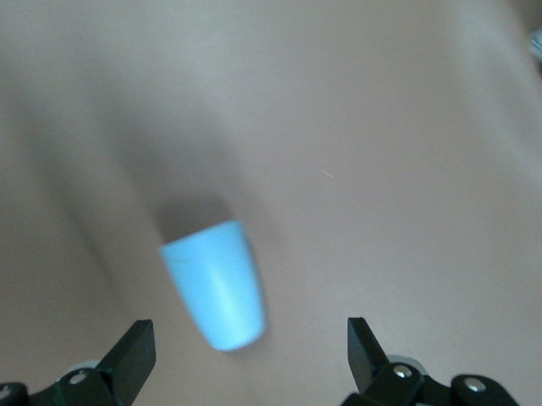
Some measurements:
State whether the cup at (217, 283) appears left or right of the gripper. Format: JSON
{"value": "left"}
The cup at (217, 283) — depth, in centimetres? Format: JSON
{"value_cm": 29.0}
